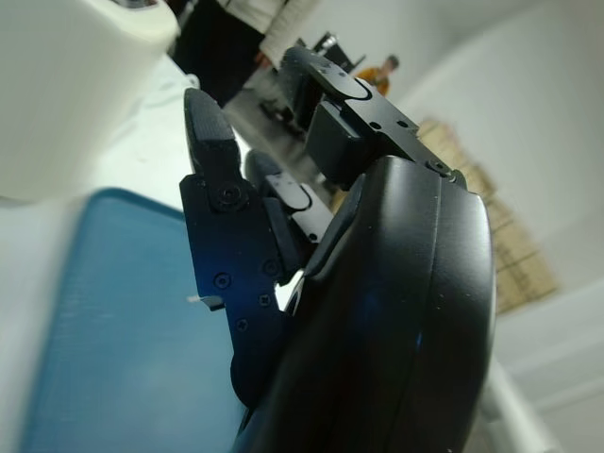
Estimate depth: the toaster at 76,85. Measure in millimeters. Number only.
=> 161
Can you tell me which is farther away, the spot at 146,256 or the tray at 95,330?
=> spot at 146,256
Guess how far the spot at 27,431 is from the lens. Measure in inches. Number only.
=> 5.8
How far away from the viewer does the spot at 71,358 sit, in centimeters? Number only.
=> 18.1
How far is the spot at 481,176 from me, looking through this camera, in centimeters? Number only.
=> 304.2
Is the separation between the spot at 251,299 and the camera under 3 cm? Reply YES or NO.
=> NO
